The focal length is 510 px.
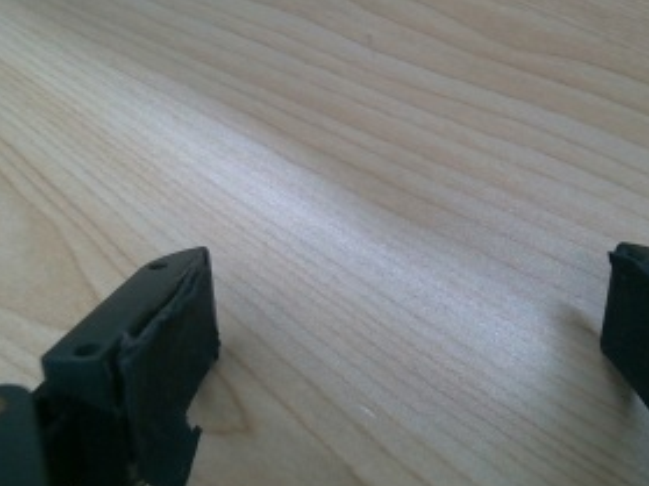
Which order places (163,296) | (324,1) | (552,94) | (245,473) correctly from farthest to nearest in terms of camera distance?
1. (324,1)
2. (552,94)
3. (245,473)
4. (163,296)

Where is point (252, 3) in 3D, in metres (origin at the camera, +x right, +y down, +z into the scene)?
(-0.022, -0.074, 0.156)

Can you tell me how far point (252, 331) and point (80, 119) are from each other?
7.8 cm

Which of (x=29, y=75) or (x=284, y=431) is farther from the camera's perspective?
(x=29, y=75)

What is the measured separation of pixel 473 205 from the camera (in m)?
0.116

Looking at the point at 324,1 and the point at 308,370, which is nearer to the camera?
the point at 308,370

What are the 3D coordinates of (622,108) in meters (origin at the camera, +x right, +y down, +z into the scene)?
(0.079, -0.036, 0.126)

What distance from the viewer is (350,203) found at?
11.9 centimetres

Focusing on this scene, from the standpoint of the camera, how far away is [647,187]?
0.115 metres

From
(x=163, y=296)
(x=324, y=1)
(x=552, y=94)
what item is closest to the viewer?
(x=163, y=296)

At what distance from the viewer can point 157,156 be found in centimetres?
13.1

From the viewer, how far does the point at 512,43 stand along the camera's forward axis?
0.140 meters

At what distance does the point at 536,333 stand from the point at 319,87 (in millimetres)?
84

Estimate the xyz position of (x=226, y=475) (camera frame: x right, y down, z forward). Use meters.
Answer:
(-0.018, 0.042, 0.094)

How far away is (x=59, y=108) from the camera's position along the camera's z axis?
0.141 m

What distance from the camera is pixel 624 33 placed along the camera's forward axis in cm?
13.9

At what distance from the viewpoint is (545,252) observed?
0.358ft

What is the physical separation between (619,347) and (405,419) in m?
0.041

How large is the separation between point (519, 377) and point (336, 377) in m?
0.036

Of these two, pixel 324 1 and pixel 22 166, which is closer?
pixel 22 166

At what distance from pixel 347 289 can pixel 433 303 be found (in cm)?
1.9

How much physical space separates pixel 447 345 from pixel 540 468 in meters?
0.028

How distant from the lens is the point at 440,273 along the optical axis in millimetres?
109
